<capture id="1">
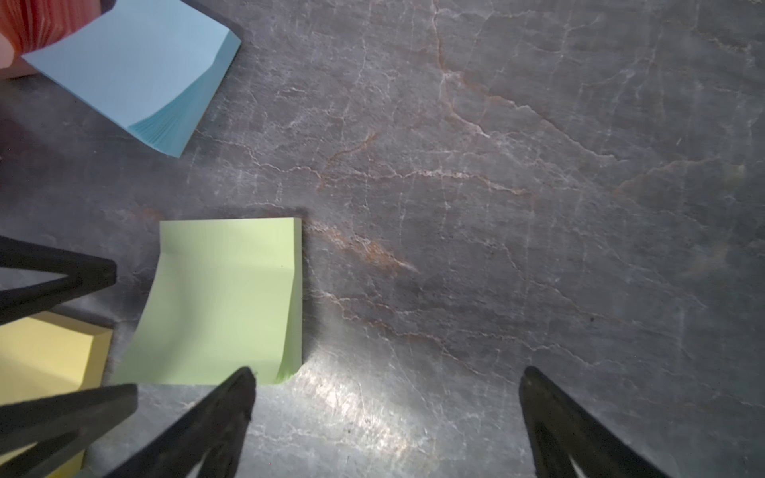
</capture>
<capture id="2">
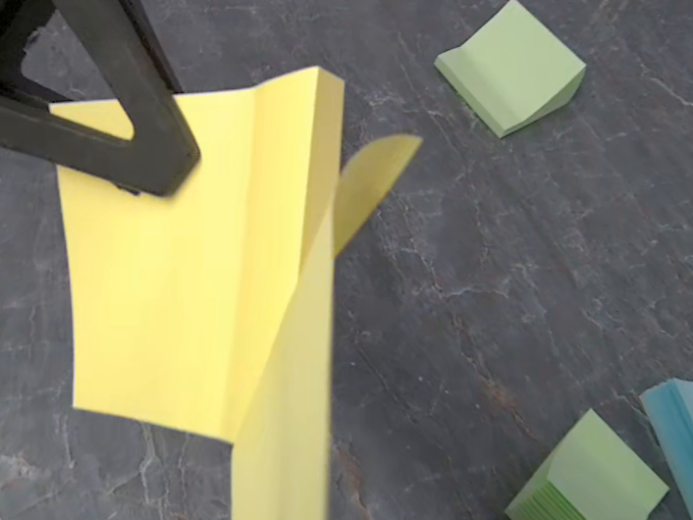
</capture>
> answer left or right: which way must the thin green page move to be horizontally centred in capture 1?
right
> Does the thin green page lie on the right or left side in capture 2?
right
